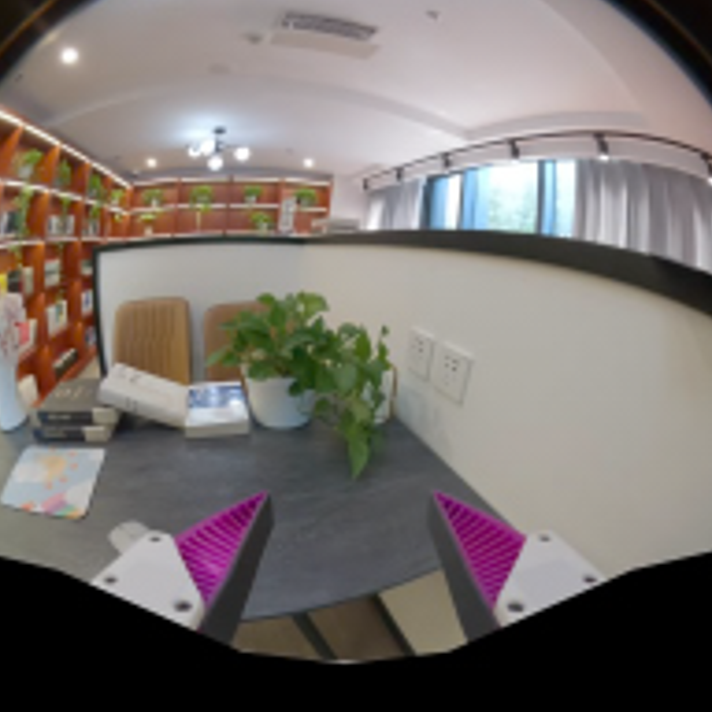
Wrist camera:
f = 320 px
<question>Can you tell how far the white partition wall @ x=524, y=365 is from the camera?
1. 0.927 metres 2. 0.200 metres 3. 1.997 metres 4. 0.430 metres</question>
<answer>4</answer>
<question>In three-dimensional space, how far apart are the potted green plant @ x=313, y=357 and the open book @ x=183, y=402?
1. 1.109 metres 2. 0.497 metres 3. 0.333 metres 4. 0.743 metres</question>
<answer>3</answer>
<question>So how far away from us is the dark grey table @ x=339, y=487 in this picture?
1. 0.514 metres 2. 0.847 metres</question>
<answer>1</answer>
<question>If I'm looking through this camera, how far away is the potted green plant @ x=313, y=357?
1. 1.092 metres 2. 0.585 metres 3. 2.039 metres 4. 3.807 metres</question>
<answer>2</answer>
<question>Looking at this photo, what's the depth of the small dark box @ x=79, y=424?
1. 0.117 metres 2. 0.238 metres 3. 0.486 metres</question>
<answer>3</answer>
